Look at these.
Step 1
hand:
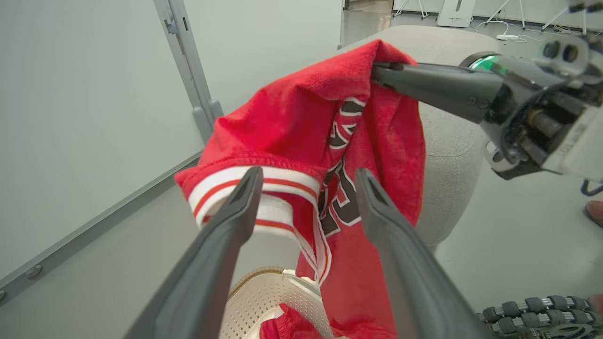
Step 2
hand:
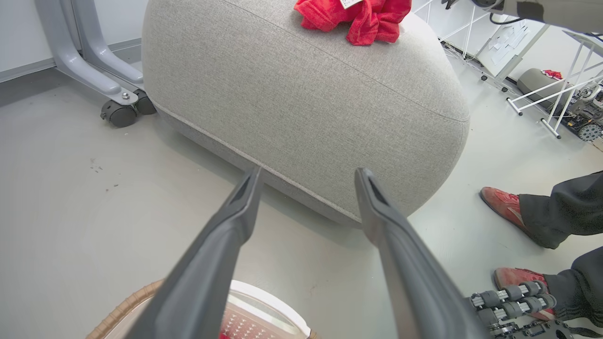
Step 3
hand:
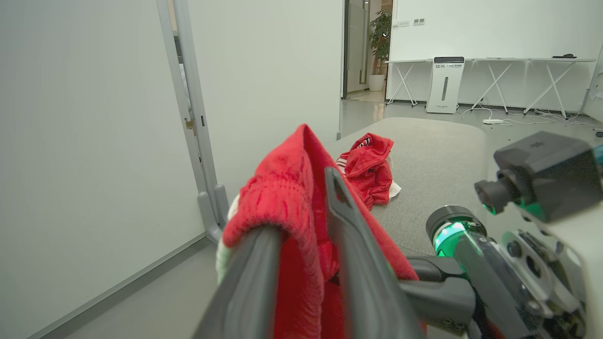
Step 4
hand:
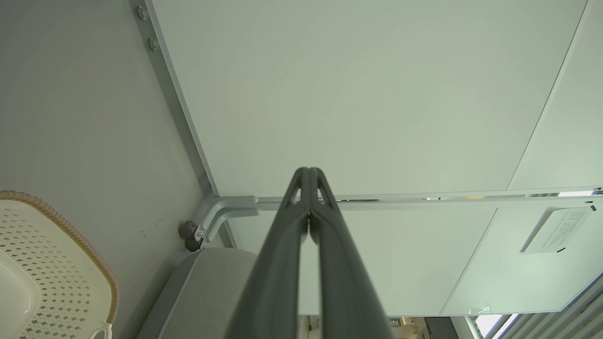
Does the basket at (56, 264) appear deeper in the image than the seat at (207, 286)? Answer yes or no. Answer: No
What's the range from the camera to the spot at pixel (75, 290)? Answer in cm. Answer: Around 38.0 centimeters
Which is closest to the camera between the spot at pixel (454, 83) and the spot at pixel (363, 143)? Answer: The spot at pixel (454, 83)
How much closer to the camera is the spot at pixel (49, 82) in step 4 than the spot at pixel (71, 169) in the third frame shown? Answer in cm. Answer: 10.2 centimeters
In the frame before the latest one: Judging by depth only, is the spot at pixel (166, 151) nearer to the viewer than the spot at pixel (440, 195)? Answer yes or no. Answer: No
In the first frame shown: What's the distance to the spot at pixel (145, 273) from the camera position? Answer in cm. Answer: Around 58.3 centimeters
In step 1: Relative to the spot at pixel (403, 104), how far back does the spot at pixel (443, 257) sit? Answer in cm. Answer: Around 42.7 centimeters
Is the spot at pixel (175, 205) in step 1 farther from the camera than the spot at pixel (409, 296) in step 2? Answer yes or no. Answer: Yes
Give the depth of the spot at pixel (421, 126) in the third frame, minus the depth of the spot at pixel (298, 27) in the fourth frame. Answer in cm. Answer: 47.4 centimeters
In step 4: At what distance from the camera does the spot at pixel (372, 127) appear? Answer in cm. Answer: Around 75.1 centimeters
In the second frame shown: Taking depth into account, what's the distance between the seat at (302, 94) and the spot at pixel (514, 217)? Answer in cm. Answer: Around 85.7 centimeters
